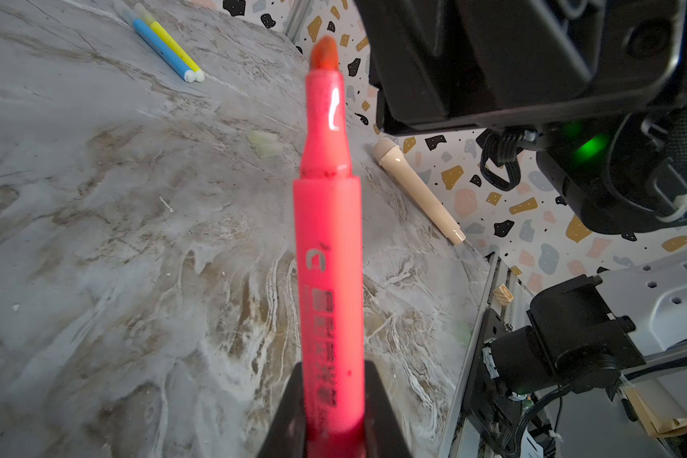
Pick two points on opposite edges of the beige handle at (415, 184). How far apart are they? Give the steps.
Physical size ≈ 20.6 cm
Opposite edges: (386, 153), (465, 238)
Size in pixels = √((465 - 386)² + (238 - 153)²) = 116 px
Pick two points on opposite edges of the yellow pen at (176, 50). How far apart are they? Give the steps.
Physical size ≈ 13.3 cm
Opposite edges: (135, 4), (203, 80)
Size in pixels = √((203 - 135)² + (80 - 4)²) = 102 px
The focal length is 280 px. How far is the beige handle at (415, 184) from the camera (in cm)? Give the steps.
Distance = focal length × physical size / size in pixels = 280 × 20.6 / 116 = 49.7 cm
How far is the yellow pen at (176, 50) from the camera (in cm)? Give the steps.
Distance = focal length × physical size / size in pixels = 280 × 13.3 / 102 = 36.5 cm
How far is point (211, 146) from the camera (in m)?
0.32
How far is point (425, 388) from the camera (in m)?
0.29
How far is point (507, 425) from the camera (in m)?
0.31
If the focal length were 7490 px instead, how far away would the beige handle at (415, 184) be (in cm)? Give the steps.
Distance = focal length × physical size / size in pixels = 7490 × 20.6 / 116 = 1330.1 cm
